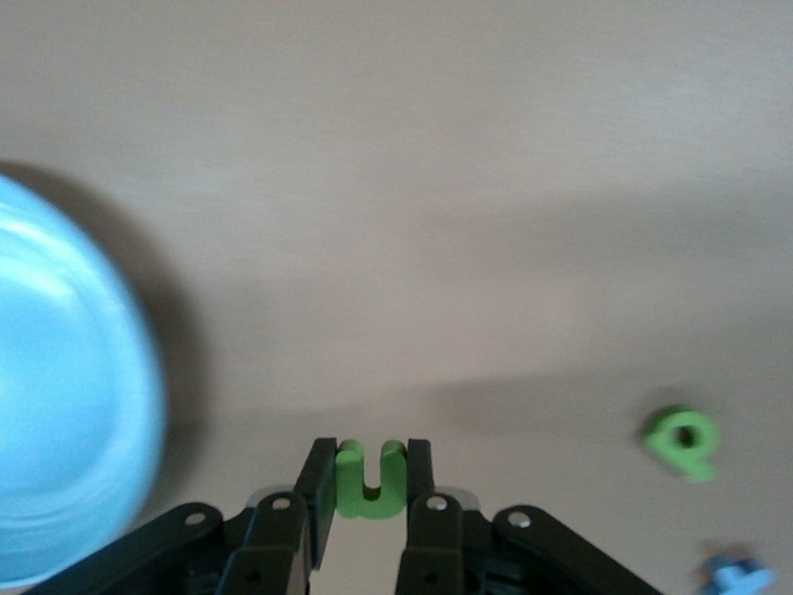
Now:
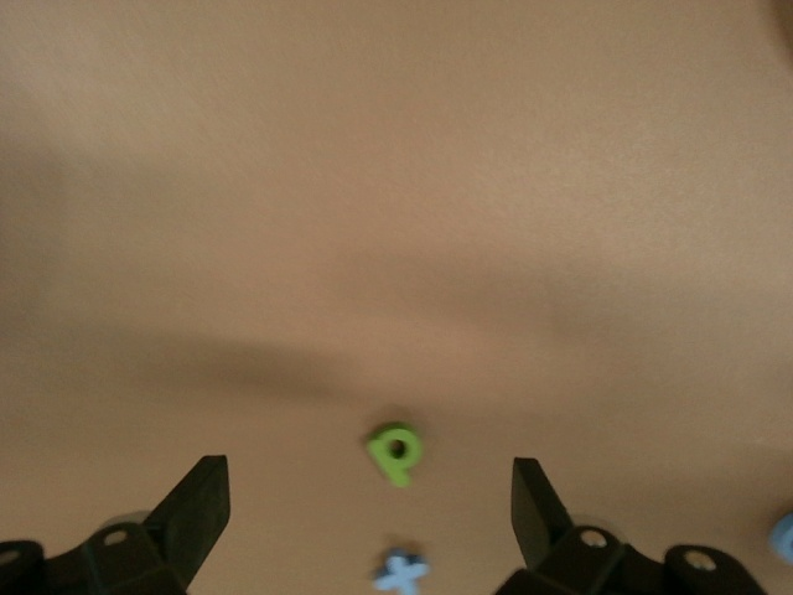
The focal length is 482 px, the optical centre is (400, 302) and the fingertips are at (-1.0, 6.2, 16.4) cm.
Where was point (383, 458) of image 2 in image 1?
[671, 451]
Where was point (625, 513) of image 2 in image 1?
out of view
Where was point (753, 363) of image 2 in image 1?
out of view
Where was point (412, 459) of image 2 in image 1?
[707, 445]
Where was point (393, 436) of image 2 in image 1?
[675, 424]
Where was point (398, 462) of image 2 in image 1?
[692, 453]
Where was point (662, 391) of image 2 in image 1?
out of view
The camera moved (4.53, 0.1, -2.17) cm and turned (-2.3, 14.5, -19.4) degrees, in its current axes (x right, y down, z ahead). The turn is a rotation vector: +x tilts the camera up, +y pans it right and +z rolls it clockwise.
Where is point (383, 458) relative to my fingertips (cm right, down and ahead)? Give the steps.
Match in image 1: (671, 451)
Lens distortion: small
Corrected for the turn = (671, 451) rotated by (2.3, -14.5, 19.4) degrees = (474, 473)
Shift in x = 474 - 383 = 91 px
Pixels from centre = 474 - 400 = 74 px
Depth = (focal length * move right - pixels from centre * move ahead) / shift = (482 * 4.53 - 74 * (-2.17)) / 91 = (2183.46 - (-160.58)) / 91 = 2344.04 / 91 = 25.8 cm
Right of the camera = (x - centre x) * depth / focal length = (383 - 400) * 25.8 / 482 = -0.9 cm
Down from the camera = (y - centre y) * depth / focal length = (458 - 302) * 25.8 / 482 = 8.4 cm
From the fingertips = (right, down, depth) - fingertips = (-0.9, 8.4, 25.8) - (-1.0, 6.2, 16.4) = (0.1, 2.2, 9.4) cm
Would the fingertips close on that exact spot? no
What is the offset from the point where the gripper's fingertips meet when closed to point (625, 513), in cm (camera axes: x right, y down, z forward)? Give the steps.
Match in image 1: out of view, so can't triangulate
Estimated depth ≈ 28.6 cm
Right of the camera ≈ 13.5 cm
Down from the camera ≈ 12.7 cm
From the fingertips = (right, down, depth) - fingertips = (13.5, 12.7, 28.6) - (-1.0, 6.2, 16.4) = (14.5, 6.5, 12.2) cm
Would the fingertips close on that exact spot? no
